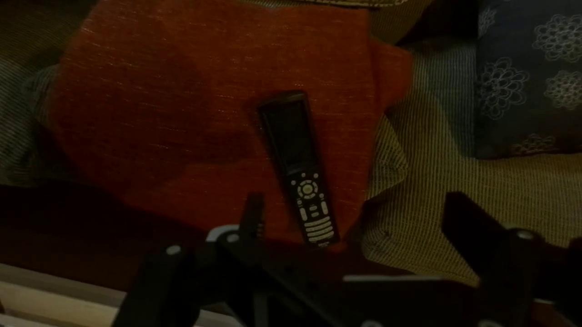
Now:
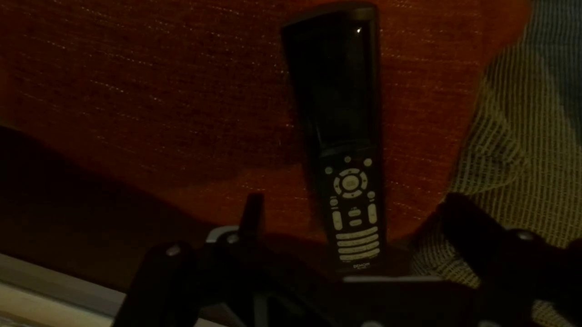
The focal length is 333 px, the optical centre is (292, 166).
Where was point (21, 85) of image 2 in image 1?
[102, 149]
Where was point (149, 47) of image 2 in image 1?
[182, 121]
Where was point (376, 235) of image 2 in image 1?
[329, 222]
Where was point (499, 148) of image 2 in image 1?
[392, 160]
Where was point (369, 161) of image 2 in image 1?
[316, 174]
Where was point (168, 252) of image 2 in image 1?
on the gripper
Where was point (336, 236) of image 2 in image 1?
[304, 224]
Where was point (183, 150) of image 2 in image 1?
[204, 180]
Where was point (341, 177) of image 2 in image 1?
[301, 186]
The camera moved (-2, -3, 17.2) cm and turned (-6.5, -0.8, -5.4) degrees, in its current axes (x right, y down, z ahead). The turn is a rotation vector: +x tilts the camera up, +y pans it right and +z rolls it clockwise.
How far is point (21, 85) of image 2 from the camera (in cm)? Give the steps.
In image 1: (102, 149)
Lens distortion: small
Without the rotation = (102, 149) rotated by (6.5, 0.8, 5.4) degrees = (109, 93)
Parallax in x = 109 - 21 = 88 px
Pixels from centre = 109 - 292 = -183 px
Depth = (focal length * move right - pixels from centre * move ahead) / parallax = (333 * (-2) - (-183) * 17.2) / 88 = (-666 - (-3147.6)) / 88 = 2481.6 / 88 = 28.2 cm
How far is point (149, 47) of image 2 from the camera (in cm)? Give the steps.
In image 1: (182, 121)
Lens distortion: small
Without the rotation = (182, 121) rotated by (6.5, 0.8, 5.4) degrees = (191, 72)
Parallax in x = 191 - 149 = 42 px
Pixels from centre = 191 - 292 = -101 px
Depth = (focal length * move right - pixels from centre * move ahead) / parallax = (333 * (-2) - (-101) * 17.2) / 42 = (-666 - (-1737.2)) / 42 = 1071.2 / 42 = 25.5 cm
